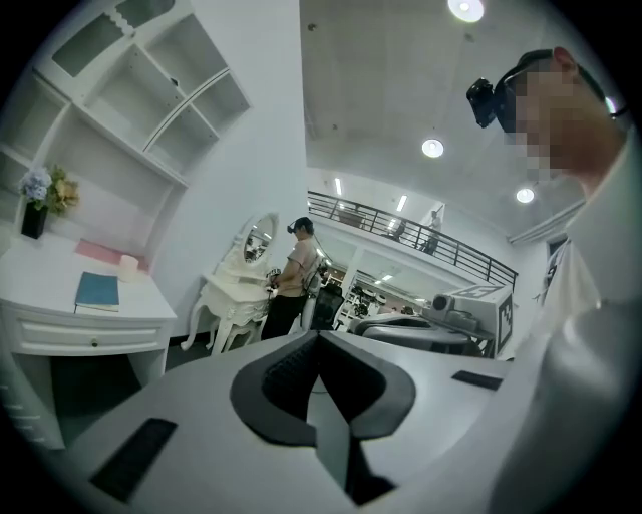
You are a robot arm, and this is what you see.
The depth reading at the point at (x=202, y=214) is 89 cm.
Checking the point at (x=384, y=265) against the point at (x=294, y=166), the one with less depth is the point at (x=294, y=166).
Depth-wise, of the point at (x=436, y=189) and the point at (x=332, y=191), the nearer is the point at (x=436, y=189).
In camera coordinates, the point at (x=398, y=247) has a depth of 368 cm.
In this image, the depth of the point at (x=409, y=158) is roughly 348 cm.
